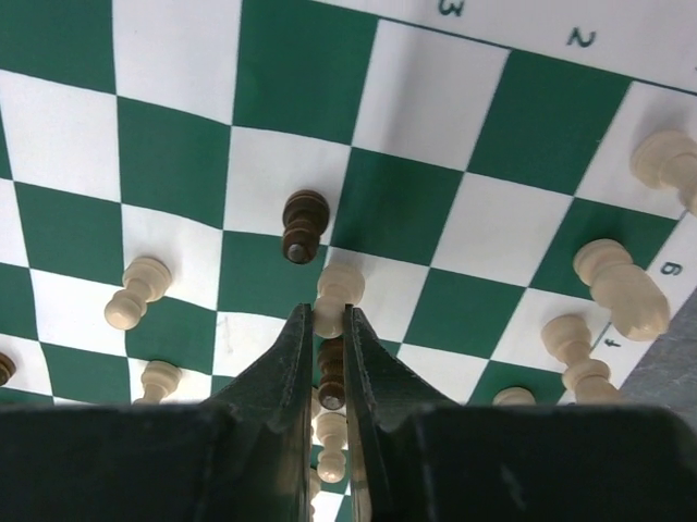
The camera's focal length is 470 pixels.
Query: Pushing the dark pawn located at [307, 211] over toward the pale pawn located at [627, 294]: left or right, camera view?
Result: Right
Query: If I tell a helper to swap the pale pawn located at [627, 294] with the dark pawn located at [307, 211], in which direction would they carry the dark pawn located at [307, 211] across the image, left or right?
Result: Right
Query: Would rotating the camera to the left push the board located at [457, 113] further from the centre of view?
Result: Yes
